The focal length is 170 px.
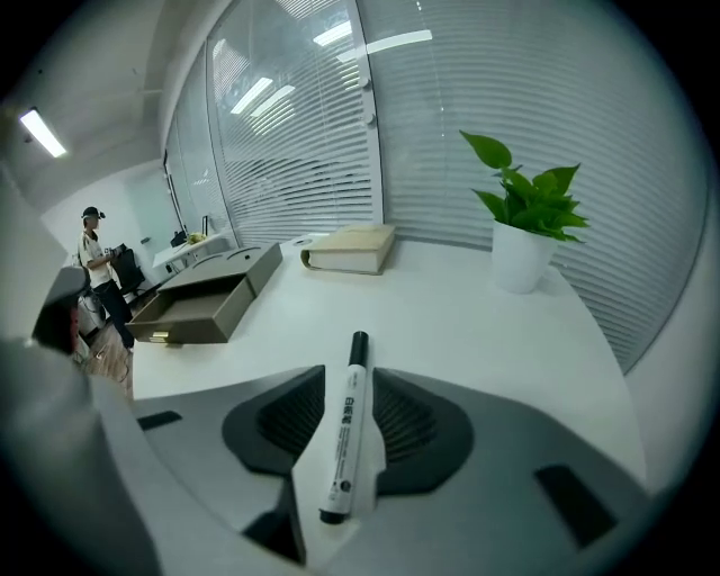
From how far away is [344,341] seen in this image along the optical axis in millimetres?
176

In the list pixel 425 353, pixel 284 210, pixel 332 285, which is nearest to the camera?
pixel 425 353

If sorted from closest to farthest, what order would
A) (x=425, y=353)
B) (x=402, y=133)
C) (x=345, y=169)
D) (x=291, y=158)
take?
(x=425, y=353) < (x=402, y=133) < (x=345, y=169) < (x=291, y=158)

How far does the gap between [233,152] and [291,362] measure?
1.114m

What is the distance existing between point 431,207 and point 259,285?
1.421 feet

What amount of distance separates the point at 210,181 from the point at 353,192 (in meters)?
1.254

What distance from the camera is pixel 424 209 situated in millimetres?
398

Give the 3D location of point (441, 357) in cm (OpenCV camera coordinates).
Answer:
(8.6, 6.7, 14.4)

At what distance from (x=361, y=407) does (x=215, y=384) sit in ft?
0.495

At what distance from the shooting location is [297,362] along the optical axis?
0.514 ft

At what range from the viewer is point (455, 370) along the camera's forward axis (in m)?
0.129

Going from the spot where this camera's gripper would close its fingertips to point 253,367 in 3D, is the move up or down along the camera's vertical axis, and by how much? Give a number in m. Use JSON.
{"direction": "down", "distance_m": 0.031}

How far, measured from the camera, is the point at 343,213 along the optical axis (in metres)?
0.530

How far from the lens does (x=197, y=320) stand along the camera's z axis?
16.0 centimetres

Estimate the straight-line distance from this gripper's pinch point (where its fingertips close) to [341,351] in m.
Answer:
0.060

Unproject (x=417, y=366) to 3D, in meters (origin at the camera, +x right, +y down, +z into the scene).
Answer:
(0.061, 0.073, 0.140)

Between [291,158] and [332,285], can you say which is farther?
[291,158]

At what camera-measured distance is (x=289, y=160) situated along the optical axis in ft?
1.721

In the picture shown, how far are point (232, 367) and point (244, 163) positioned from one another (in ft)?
3.169

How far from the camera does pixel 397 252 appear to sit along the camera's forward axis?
0.381m

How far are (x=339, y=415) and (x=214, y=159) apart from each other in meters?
1.456

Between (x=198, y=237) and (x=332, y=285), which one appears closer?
(x=332, y=285)

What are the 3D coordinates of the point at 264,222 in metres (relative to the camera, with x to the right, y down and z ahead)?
(-0.448, -0.335, 0.792)

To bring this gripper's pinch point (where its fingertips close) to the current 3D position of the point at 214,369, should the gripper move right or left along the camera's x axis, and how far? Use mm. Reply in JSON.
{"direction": "left", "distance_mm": 147}

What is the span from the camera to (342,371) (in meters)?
0.145

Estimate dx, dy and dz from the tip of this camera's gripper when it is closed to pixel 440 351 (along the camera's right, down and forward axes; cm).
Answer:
(9.4, 1.1, 4.3)

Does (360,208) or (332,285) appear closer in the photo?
(332,285)
